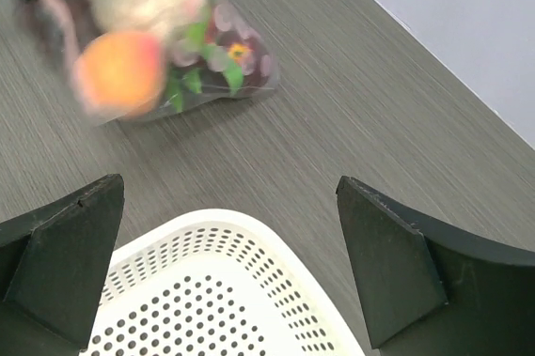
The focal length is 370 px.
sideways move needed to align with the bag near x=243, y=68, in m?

right 0.011

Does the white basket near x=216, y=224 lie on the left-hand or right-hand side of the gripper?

left

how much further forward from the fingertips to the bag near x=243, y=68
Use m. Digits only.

0.243

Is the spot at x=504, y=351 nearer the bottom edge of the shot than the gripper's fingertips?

yes

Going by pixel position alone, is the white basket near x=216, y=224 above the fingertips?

no

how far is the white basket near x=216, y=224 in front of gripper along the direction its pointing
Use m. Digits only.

0.068

